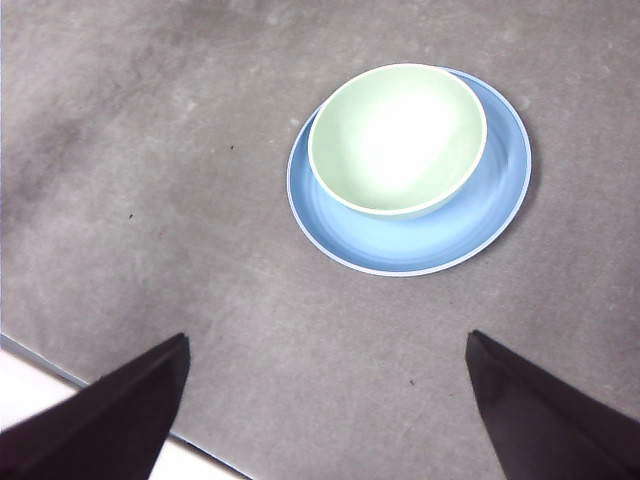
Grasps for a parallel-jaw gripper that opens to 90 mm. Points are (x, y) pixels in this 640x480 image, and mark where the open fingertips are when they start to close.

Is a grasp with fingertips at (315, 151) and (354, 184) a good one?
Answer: No

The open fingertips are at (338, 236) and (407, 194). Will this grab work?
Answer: No

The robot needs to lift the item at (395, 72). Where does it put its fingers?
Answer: [[306, 173], [363, 161]]

